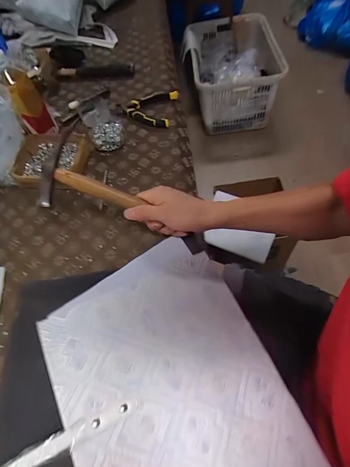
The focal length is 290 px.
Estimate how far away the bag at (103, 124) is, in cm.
66.1
